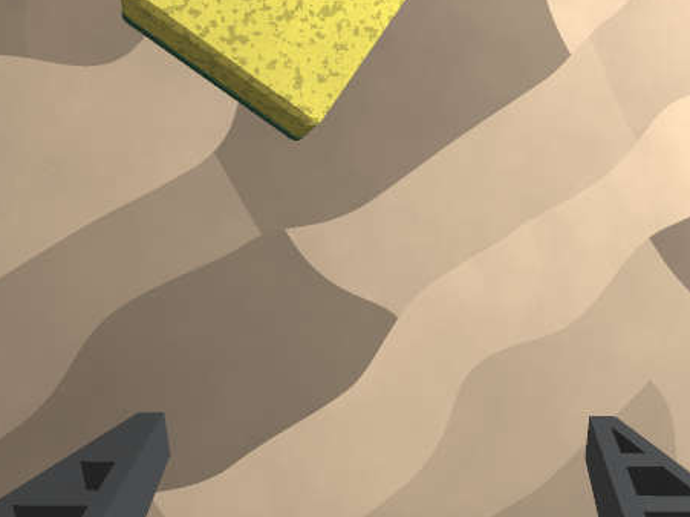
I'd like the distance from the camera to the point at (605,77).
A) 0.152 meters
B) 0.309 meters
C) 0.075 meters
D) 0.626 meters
B) 0.309 meters
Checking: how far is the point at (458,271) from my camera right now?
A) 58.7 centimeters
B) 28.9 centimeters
B) 28.9 centimeters
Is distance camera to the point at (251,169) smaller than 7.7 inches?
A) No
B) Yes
A) No
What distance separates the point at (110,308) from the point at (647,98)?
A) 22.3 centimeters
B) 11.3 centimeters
A) 22.3 centimeters
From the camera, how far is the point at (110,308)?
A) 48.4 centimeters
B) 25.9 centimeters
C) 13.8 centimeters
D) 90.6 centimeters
B) 25.9 centimeters
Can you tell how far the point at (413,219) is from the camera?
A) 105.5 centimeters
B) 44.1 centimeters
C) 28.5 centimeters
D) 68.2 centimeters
C) 28.5 centimeters
